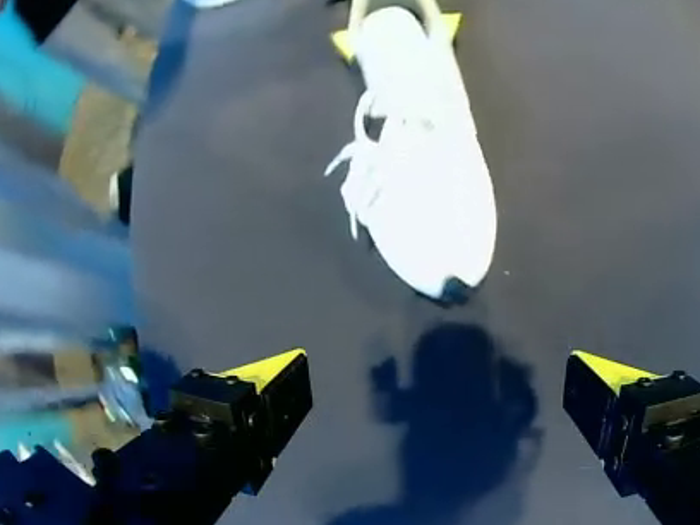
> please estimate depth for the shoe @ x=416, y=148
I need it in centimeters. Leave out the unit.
22.6
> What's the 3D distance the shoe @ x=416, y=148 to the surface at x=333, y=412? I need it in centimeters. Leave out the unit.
22.6
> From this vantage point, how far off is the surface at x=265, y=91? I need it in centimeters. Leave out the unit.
36.5
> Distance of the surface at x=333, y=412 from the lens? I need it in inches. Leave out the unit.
11.7
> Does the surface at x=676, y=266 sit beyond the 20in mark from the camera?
no
